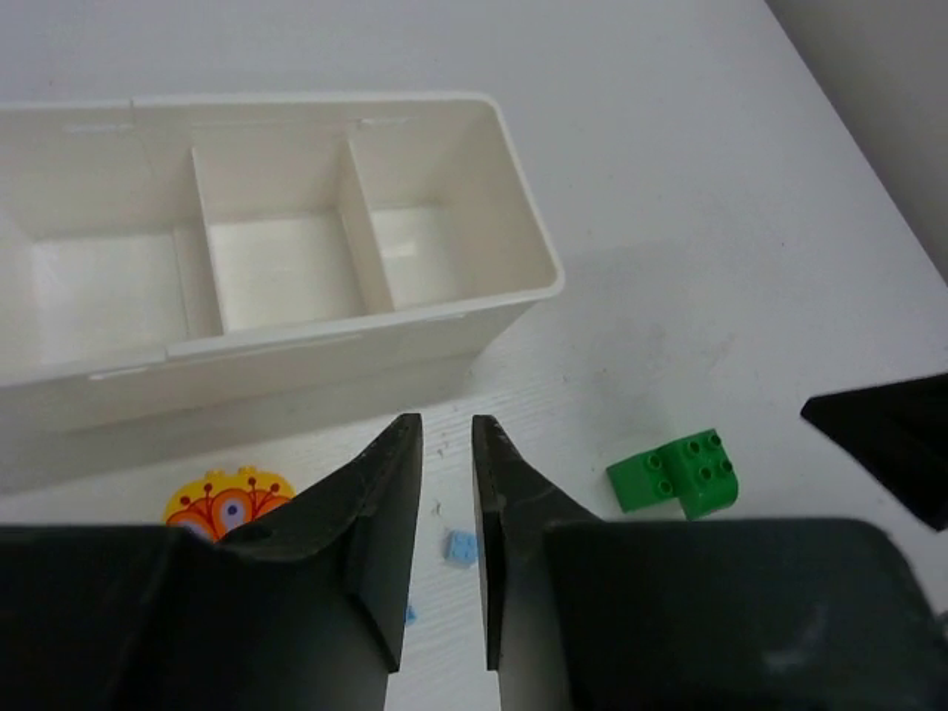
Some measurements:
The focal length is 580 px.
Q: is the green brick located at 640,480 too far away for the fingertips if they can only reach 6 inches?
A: Yes
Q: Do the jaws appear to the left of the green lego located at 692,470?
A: Yes
